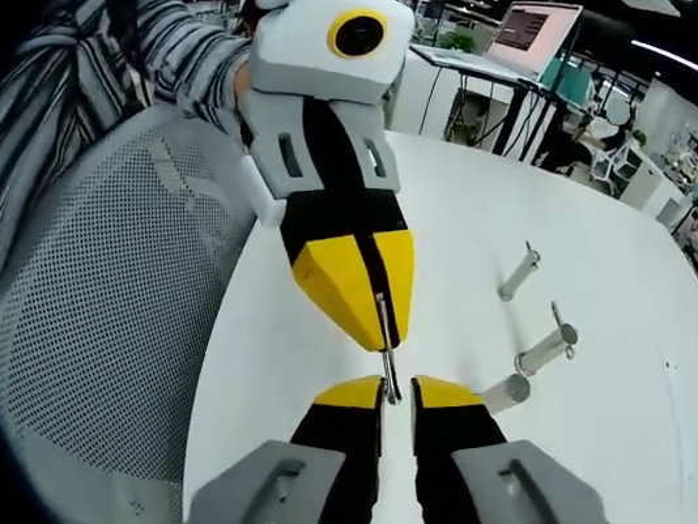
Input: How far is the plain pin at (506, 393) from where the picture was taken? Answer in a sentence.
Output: Its depth is about 12.8 centimeters.
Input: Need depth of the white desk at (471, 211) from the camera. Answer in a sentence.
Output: Its depth is about 33.8 centimeters.
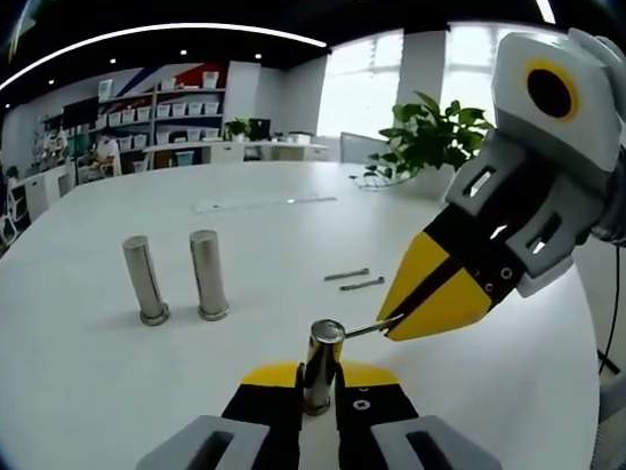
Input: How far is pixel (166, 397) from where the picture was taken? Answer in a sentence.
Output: Its depth is about 9.6 centimeters.
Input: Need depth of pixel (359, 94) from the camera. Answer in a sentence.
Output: Its depth is about 336.2 centimeters.
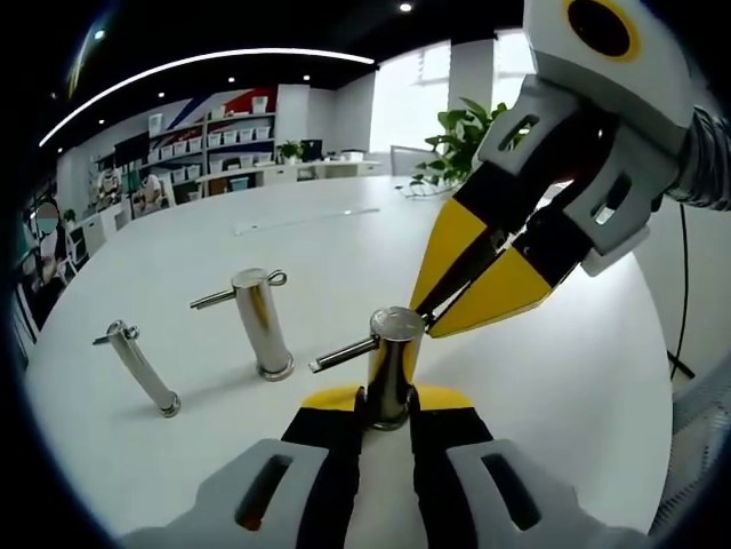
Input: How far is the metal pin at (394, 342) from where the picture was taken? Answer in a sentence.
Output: Its depth is about 8.1 centimeters.
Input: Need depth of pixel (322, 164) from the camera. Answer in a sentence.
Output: Its depth is about 301.5 centimeters.
